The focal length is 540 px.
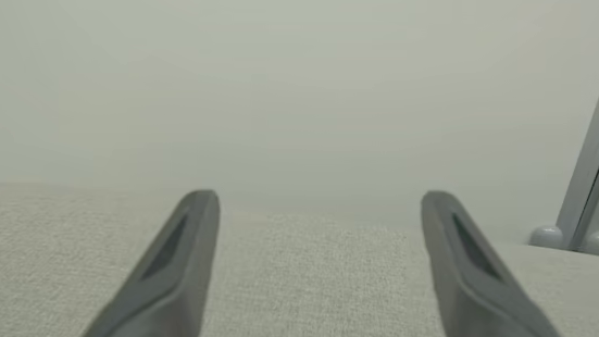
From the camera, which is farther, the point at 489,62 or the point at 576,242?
the point at 576,242

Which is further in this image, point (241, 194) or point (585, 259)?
point (241, 194)

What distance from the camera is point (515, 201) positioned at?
2.233 feet

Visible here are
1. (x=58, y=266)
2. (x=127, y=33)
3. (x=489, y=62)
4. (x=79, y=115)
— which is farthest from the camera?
(x=79, y=115)

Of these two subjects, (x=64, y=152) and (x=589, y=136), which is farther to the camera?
(x=64, y=152)

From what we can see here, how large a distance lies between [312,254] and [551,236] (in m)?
0.460

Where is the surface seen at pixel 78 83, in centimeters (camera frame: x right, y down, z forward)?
(-29.5, -11.5, 73.3)

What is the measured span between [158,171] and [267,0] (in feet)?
0.950

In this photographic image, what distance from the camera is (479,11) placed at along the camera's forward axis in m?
0.595

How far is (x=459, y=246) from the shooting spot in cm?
8.7

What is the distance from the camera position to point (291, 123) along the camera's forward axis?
697 millimetres

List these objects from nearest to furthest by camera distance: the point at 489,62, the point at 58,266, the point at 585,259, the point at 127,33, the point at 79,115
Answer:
1. the point at 58,266
2. the point at 585,259
3. the point at 489,62
4. the point at 127,33
5. the point at 79,115

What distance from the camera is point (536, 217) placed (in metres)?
0.685

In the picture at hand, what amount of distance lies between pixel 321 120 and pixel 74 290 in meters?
0.425

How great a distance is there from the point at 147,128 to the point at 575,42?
0.552 meters

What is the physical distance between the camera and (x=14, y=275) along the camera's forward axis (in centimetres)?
32.8

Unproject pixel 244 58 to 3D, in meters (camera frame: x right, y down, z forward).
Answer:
(-0.069, -0.139, 0.673)

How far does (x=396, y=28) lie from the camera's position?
622mm

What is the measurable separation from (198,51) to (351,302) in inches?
18.04

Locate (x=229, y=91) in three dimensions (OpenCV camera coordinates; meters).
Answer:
(-0.089, -0.100, 0.696)

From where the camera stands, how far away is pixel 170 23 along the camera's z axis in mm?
673

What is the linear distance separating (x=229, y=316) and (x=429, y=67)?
43.7 centimetres

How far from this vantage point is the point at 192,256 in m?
0.087
